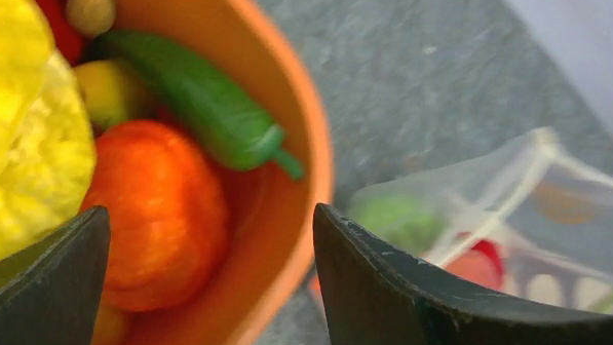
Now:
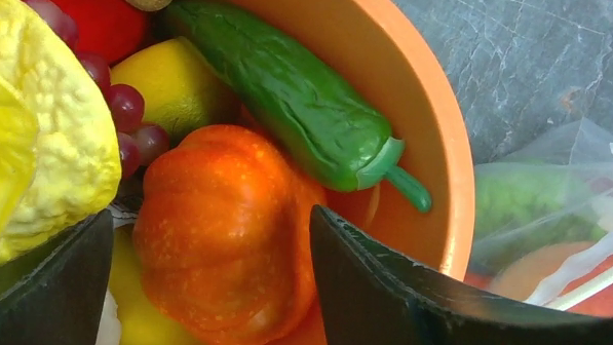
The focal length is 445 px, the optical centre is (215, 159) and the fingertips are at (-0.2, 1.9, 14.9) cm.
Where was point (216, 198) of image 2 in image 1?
[137, 174]
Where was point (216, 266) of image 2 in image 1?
[138, 227]
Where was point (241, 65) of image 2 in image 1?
[165, 74]
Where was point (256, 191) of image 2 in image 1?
[169, 169]
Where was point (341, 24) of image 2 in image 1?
[241, 48]
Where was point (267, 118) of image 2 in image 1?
[182, 114]
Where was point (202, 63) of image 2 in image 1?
[133, 75]
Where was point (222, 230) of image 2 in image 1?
[143, 198]
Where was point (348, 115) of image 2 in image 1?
[244, 108]
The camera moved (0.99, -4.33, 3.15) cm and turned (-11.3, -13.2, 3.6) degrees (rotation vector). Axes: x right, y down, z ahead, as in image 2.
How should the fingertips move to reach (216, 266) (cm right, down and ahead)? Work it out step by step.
In image 1: (138, 227)
Lens distortion: small
Without the rotation = (138, 227) rotated by (11.3, 13.2, -3.6) degrees = (243, 139)
Disparity in y = 139 - 266 = -127 px
Pixels from centre = 139 - 159 = -20 px
Depth = (focal length * move down - pixels from centre * move ahead) / disparity = (445 * (-4.33) - (-20) * 3.15) / (-127) = (-1926.85 - (-63)) / (-127) = -1863.85 / (-127) = 14.7 cm
Right of the camera = (x - centre x) * depth / focal length = (216 - 215) * 14.7 / 445 = 0.0 cm
Down from the camera = (y - centre y) * depth / focal length = (266 - 159) * 14.7 / 445 = 3.5 cm
From the fingertips = (right, down, depth) - fingertips = (0.0, 3.5, 14.7) - (-0.2, 1.9, 14.9) = (0.2, 1.6, -0.2) cm
Is that point where the fingertips would close? yes
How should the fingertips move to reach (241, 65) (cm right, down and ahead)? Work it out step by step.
In image 1: (165, 74)
Lens distortion: small
Without the rotation = (165, 74) rotated by (11.3, 13.2, -3.6) degrees = (260, -22)
Disparity in y = -22 - 65 = -87 px
Pixels from centre = -22 - 159 = -181 px
Depth = (focal length * move down - pixels from centre * move ahead) / disparity = (445 * (-4.33) - (-181) * 3.15) / (-87) = (-1926.85 - (-570.15)) / (-87) = -1356.7 / (-87) = 15.6 cm
Right of the camera = (x - centre x) * depth / focal length = (241 - 215) * 15.6 / 445 = 0.9 cm
Down from the camera = (y - centre y) * depth / focal length = (65 - 159) * 15.6 / 445 = -3.3 cm
From the fingertips = (right, down, depth) - fingertips = (0.9, -3.3, 15.6) - (-0.2, 1.9, 14.9) = (1.1, -5.2, 0.7) cm
Is that point where the fingertips would close? no
